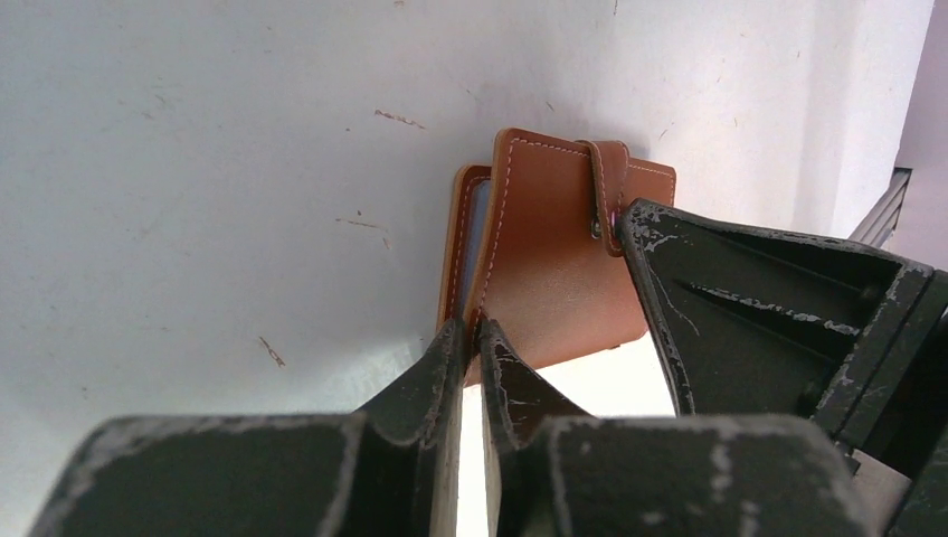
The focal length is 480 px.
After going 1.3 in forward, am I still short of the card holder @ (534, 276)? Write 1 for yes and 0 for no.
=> 0
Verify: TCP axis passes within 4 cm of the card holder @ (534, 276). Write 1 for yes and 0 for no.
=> 1
